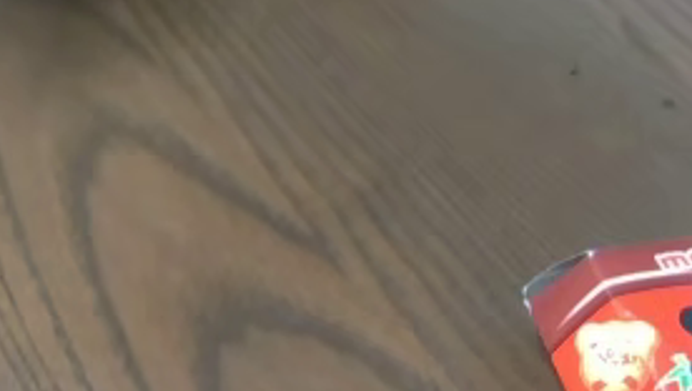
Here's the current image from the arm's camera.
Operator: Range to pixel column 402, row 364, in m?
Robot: 0.245 metres, roughly.
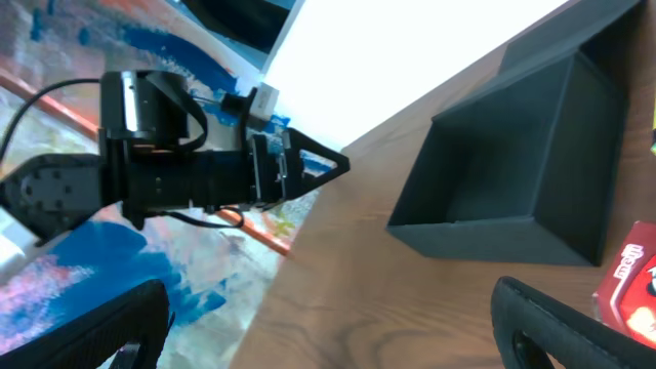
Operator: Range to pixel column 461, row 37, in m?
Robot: 0.670 metres, roughly.
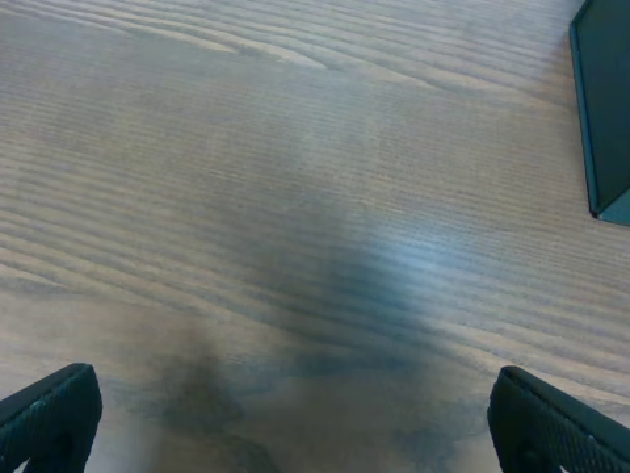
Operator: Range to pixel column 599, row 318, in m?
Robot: 0.209 metres, roughly.
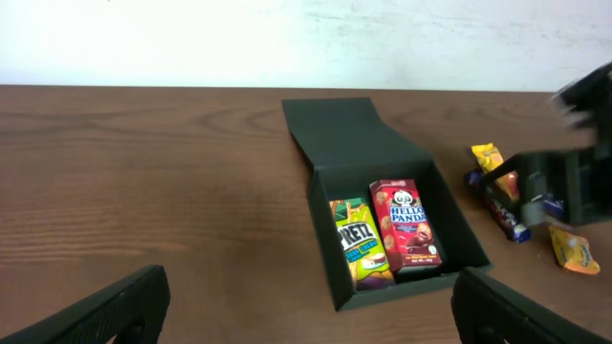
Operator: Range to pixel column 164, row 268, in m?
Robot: 0.409 metres, roughly.
